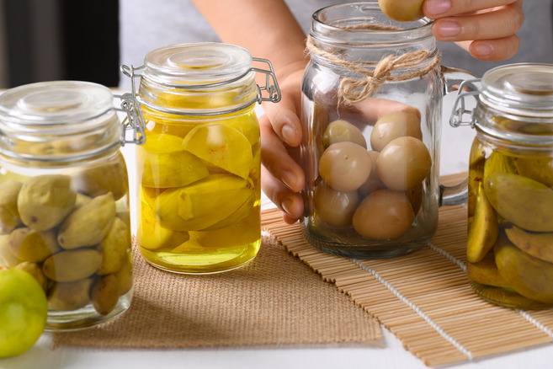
depth of the surface at (151, 67) (cm): 60.0
measured depth of the jar with twine bow at (372, 134) (cm): 63.7
the jute string tied around jar at (380, 72) depth from viewpoint (cm): 61.3
depth at the metal clamp lid at (259, 98) (cm): 63.4
the glass jar lid at (538, 89) range from camera (cm): 56.4
the clamp-top glass jar at (534, 184) depth (cm): 56.9
the surface at (210, 262) z distance from camera (cm): 63.1
